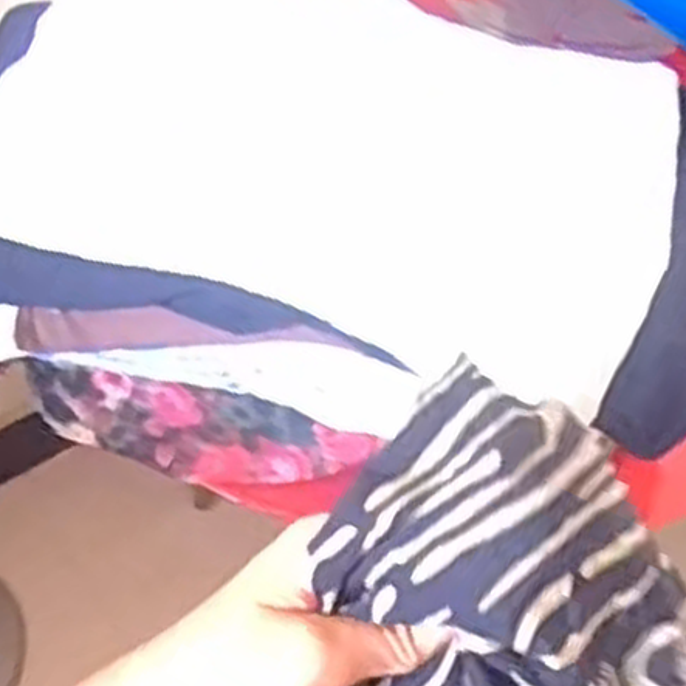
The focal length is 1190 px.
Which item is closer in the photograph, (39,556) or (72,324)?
(72,324)

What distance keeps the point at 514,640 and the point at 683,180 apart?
0.518 meters

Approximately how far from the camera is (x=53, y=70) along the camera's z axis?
2.754ft

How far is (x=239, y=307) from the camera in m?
0.727

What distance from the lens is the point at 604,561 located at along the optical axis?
358mm

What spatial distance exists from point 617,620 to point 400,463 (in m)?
0.082

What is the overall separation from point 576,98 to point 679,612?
52.6 cm

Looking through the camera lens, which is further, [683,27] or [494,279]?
[683,27]

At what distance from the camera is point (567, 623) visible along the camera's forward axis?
34.9 centimetres

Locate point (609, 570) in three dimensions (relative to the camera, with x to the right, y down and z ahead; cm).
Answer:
(8.1, 6.9, 35.7)

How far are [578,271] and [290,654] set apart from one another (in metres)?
0.459

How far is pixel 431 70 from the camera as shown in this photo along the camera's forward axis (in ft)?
2.797

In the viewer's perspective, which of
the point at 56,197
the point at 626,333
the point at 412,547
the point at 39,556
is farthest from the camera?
the point at 39,556

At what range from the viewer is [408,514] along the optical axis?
359mm

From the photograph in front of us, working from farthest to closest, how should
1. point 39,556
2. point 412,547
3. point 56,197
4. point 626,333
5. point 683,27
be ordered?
point 39,556, point 683,27, point 56,197, point 626,333, point 412,547

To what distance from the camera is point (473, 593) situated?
34.5 centimetres

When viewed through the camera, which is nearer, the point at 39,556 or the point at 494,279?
the point at 494,279

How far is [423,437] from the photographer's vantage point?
37.6 cm

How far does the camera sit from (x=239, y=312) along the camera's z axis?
729mm

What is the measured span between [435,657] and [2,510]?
4.384 ft

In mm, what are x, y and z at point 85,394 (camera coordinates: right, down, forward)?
(-187, 38, 865)

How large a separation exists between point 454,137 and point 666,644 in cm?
52.2

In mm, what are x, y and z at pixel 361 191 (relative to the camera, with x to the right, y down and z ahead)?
(13, -105, 829)
